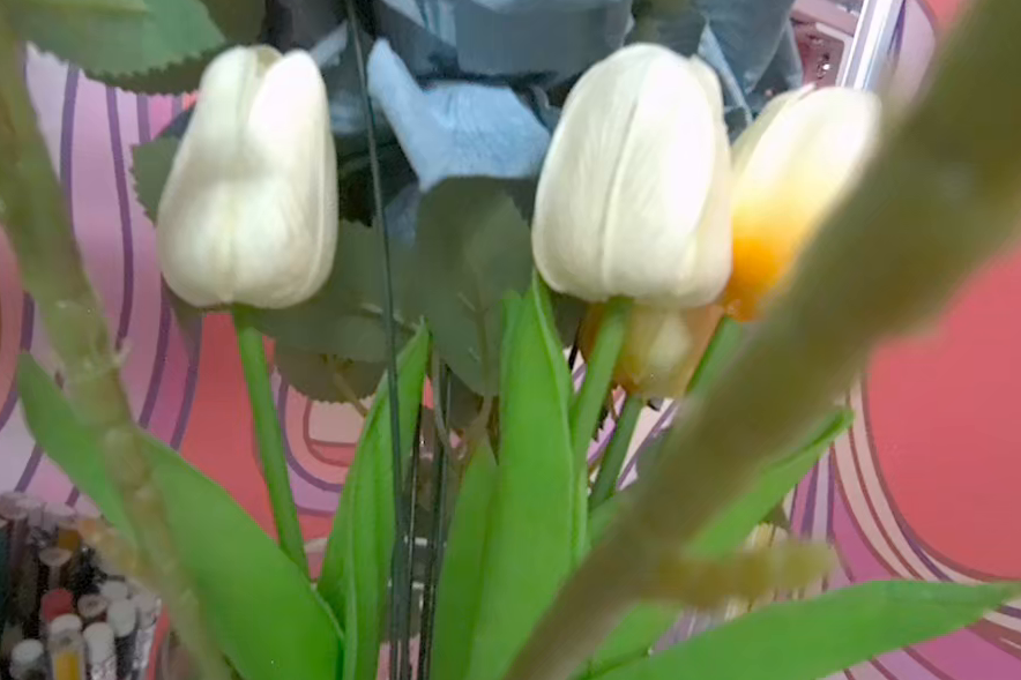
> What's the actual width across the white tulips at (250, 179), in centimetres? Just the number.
3
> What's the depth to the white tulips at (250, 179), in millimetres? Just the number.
132
